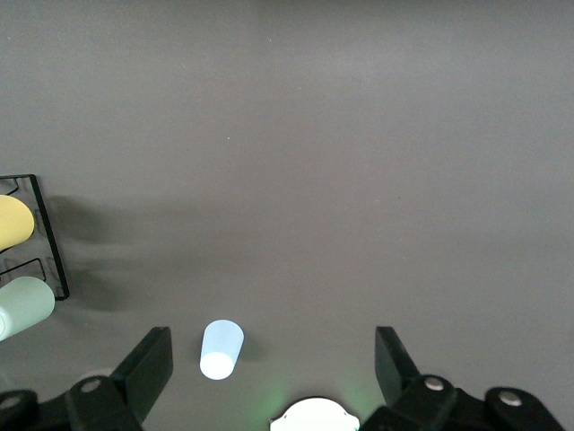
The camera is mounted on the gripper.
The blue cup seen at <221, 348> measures 6.6 centimeters across.
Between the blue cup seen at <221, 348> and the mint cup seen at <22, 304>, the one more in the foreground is the mint cup.
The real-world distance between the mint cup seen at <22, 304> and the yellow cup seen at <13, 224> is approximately 11.6 centimeters.
